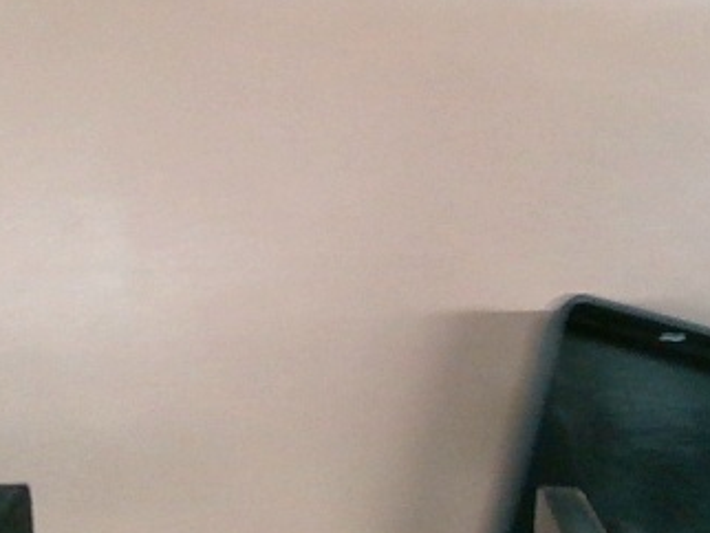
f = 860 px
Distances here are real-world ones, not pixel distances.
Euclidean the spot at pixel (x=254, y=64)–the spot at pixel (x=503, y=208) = 0.18m.
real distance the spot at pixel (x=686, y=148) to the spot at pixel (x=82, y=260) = 0.37m.
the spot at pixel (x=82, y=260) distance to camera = 0.53m.
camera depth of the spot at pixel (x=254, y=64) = 0.53m.
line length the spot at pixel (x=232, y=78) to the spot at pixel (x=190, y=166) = 0.06m.
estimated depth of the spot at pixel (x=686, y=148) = 0.50m.
